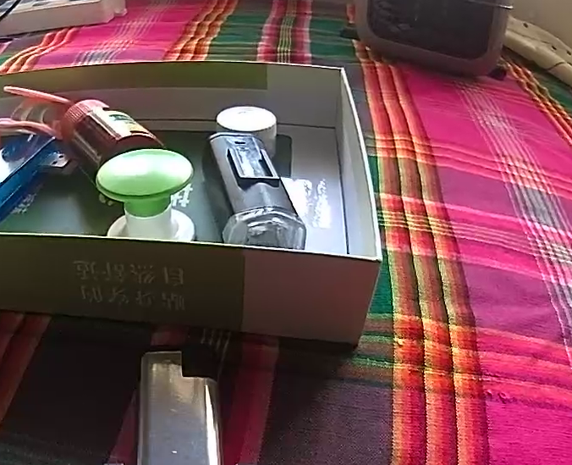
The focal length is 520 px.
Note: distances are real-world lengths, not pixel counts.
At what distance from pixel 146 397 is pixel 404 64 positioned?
339 mm

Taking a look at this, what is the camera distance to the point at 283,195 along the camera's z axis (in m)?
0.19

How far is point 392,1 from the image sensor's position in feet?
1.20

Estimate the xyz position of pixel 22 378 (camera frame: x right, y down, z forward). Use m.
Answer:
(-0.080, 0.043, 0.139)

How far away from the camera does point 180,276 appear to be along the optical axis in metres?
0.15

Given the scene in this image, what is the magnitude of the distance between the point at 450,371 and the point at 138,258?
102 millimetres

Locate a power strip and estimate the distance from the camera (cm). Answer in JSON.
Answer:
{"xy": [25, 10], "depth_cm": 44.2}

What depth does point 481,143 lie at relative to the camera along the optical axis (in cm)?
29.0

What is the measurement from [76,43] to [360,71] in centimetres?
23.4

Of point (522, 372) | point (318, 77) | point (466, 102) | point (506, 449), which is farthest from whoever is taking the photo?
point (466, 102)

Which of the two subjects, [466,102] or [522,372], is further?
[466,102]

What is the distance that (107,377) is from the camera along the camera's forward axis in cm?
14.3

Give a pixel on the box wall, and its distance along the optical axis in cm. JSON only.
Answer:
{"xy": [93, 281], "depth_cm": 14.8}

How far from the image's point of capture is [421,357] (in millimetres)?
160

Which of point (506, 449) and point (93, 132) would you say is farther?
point (93, 132)

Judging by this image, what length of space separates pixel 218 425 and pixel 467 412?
7.6 cm

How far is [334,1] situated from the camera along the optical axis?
554 mm

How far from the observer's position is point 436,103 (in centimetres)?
32.9

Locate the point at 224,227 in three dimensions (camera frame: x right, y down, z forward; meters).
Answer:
(-0.023, -0.002, 0.193)
